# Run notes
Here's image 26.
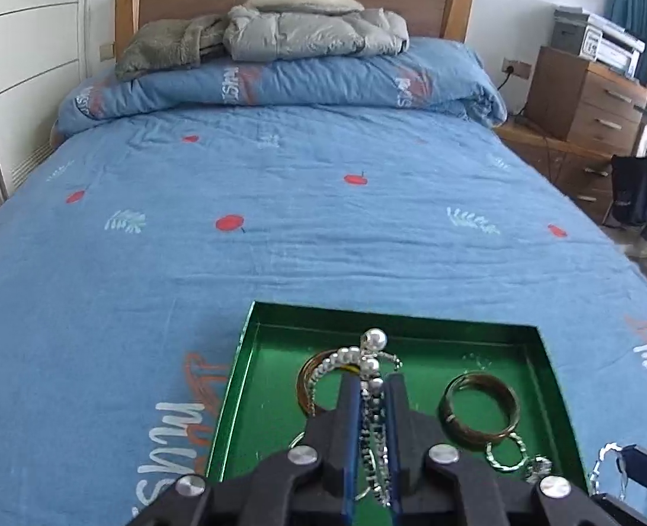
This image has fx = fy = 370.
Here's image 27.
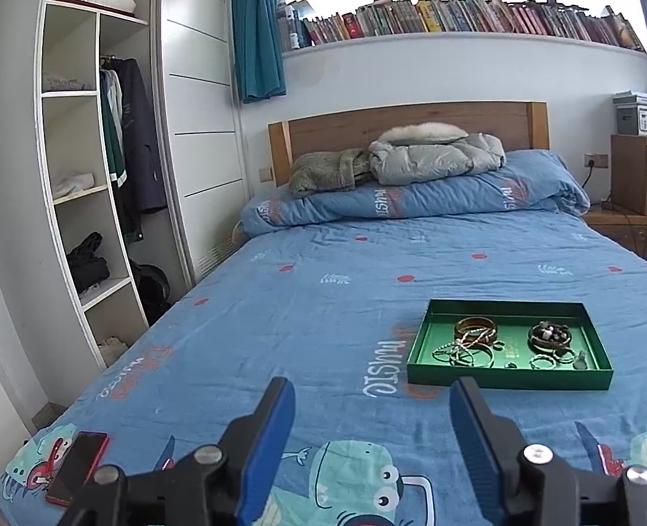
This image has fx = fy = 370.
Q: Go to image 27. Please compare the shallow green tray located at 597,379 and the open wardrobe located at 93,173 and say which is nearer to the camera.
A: Pretty sure it's the shallow green tray.
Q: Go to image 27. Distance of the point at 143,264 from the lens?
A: Roughly 164.5 cm from the viewpoint.
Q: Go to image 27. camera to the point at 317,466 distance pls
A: It's 37.9 cm away.
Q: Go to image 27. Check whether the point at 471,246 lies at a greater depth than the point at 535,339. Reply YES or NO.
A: YES
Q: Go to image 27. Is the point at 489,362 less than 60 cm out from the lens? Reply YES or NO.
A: YES
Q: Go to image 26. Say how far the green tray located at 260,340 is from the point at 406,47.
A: I get 115.5 cm.
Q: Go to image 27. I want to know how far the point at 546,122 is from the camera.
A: Roughly 160.8 cm from the viewpoint.
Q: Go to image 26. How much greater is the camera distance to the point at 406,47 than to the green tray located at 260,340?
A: Estimated 73.3 cm.
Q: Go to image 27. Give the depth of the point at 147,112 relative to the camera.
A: Estimated at 138.0 cm.
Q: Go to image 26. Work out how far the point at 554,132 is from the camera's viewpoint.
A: 139.4 cm.
